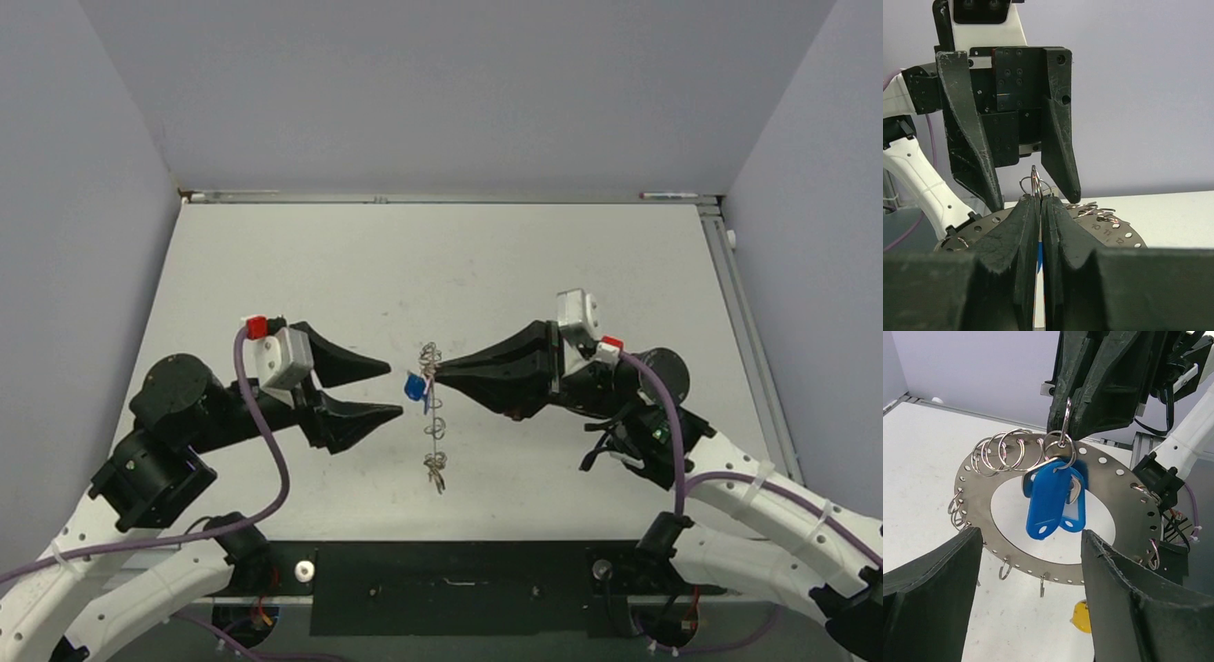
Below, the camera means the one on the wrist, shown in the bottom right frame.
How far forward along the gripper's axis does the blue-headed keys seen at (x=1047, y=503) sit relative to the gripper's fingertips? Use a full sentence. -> In the pointing direction, the distance still to close between the jaws and the blue-headed keys seen at (x=1047, y=503) is 0.7 inches.
